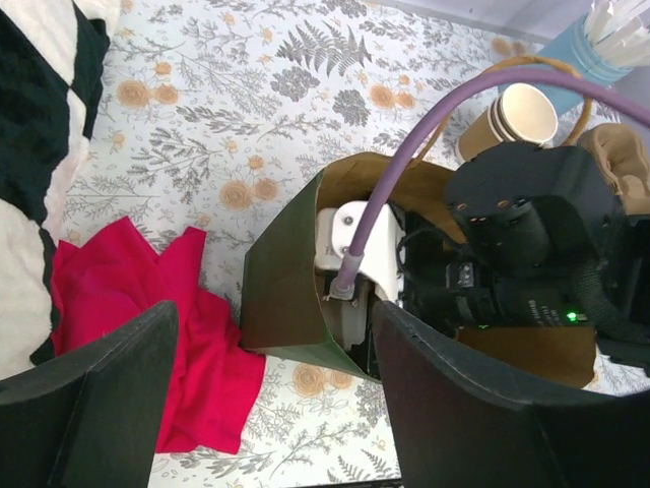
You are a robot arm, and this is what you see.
Query: Distance between end-effector fingertips and the bag at (283,324), in centimetres?
Result: 19.1 centimetres
